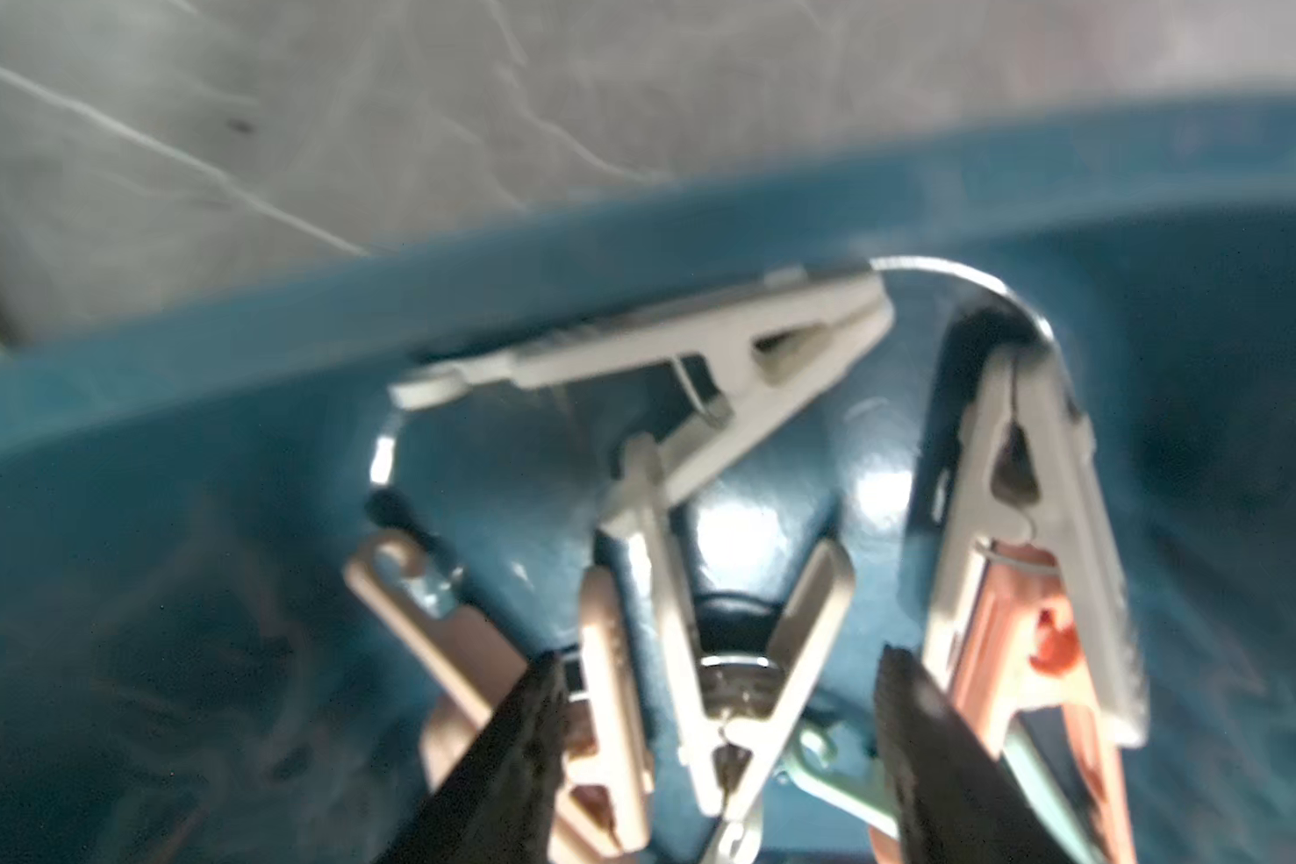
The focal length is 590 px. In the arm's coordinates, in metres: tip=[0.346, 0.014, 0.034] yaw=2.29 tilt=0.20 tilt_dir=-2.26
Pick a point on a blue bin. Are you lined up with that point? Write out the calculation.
Blue bin: pixel (226, 753)
Spot straight below the gripper: (714, 598)
Error right in the picture ≈ -0.071 m
Error up in the picture ≈ -0.004 m
Picture right, in the arm's axes = (cos(yaw), sin(yaw)) = (cos(2.29), sin(2.29)) = (-0.659, 0.752)
Picture up, in the arm's axes = (-sin(yaw), cos(yaw)) = (-0.752, -0.659)
Move = error right * picture right + error up * picture up = -0.071 * (-0.659, 0.752) + (-0.004) * (-0.752, -0.659) = (0.050, -0.051) m
Target = tip + move = (0.346, 0.014) + (0.050, -0.051) = (0.396, -0.037) m
Length of the move = sqrt(0.050^2 + (-0.051)^2) = 0.071 m
Lined up (within 0.02 m)? 0.071 >= 0.02, so no
